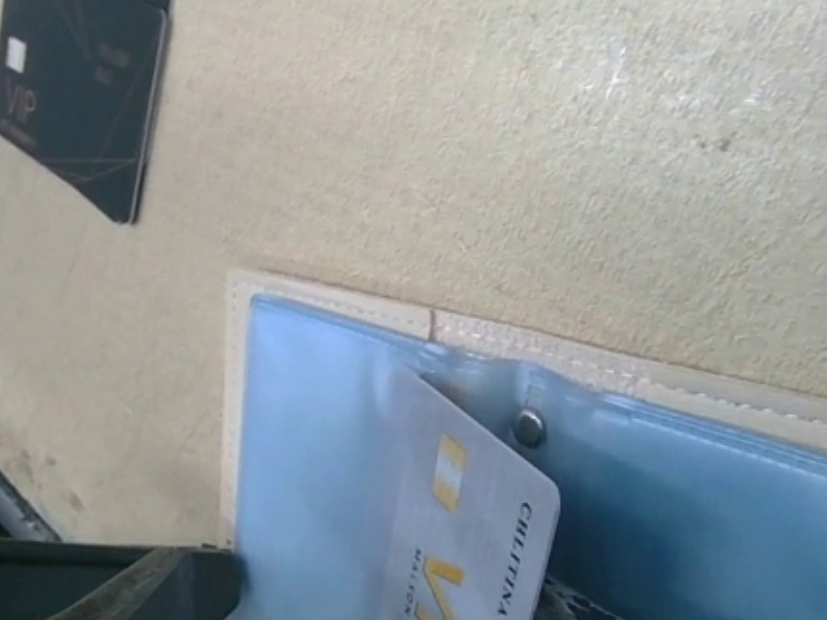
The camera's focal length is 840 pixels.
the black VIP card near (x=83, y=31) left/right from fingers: left by 6.9 cm
